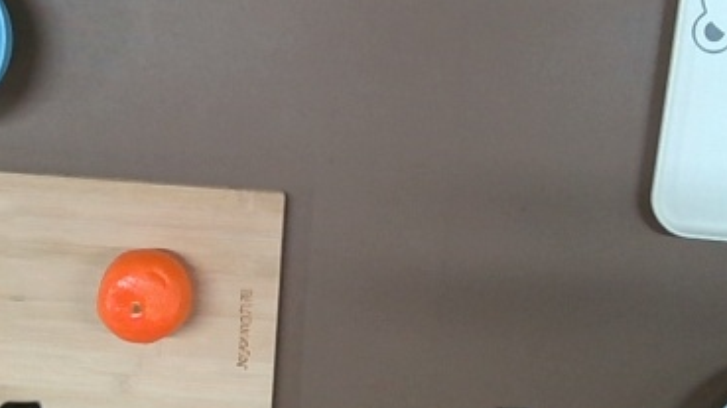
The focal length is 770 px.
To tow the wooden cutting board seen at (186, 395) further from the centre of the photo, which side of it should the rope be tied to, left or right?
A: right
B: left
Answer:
B
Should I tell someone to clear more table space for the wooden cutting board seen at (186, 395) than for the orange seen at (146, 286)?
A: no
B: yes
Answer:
B
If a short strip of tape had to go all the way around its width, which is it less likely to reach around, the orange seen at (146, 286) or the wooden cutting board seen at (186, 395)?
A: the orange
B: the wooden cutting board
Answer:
B
